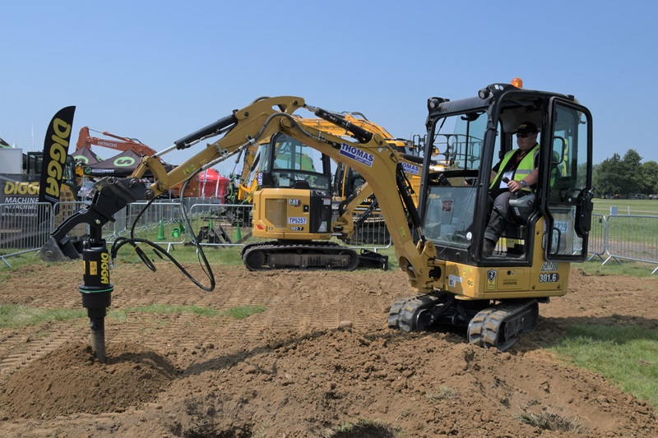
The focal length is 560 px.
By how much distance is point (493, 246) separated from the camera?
6.11m

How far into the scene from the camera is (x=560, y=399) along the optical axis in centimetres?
469

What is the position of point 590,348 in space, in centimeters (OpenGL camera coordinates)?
(284, -140, -612)

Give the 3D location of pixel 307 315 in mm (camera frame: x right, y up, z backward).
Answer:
(-294, -1299, -7605)

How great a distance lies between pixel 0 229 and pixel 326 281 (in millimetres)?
6898

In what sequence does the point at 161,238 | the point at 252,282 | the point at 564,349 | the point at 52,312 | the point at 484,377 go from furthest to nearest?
the point at 161,238 → the point at 252,282 → the point at 52,312 → the point at 564,349 → the point at 484,377

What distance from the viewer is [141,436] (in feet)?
12.2

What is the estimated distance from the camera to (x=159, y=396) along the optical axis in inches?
176

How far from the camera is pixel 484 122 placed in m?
6.38

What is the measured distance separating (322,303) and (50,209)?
758 cm

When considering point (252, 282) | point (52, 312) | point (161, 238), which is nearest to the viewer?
point (52, 312)

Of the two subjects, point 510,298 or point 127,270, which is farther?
point 127,270

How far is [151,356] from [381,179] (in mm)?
2943

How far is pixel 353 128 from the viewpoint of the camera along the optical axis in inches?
237

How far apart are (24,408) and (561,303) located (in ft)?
24.1

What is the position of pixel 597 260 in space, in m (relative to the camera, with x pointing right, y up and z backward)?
(6.70, -1.03, -14.06)

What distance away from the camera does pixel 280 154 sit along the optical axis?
12.0 meters

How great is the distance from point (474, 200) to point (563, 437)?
2738 mm

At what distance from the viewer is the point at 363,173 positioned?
6.12 meters

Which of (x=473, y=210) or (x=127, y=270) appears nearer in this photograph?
(x=473, y=210)

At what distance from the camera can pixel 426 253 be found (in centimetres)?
635

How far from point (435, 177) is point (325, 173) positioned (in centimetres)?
551
